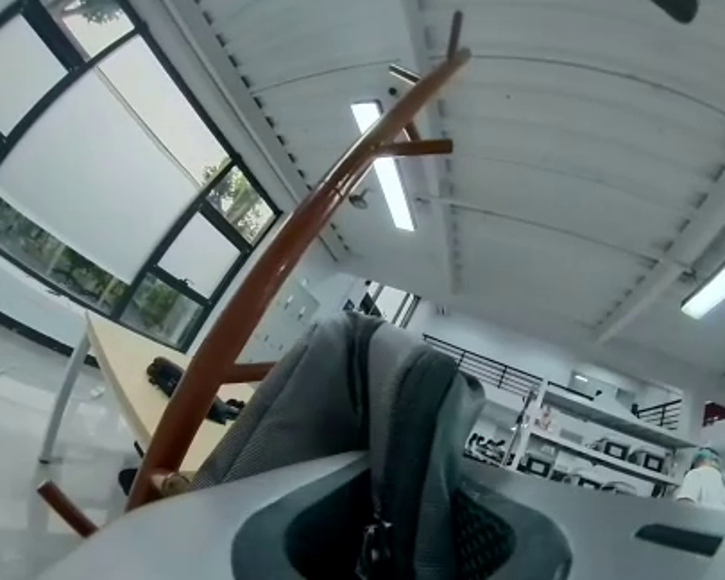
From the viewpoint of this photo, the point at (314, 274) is three hundred ninety-four centimetres away.
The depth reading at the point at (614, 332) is two hundred centimetres.
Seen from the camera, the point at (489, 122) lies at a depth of one hundred forty-eight centimetres.
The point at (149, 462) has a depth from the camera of fifteen centimetres.
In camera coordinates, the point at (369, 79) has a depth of one hundred sixty-six centimetres.
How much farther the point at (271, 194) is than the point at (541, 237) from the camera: one hundred nineteen centimetres.
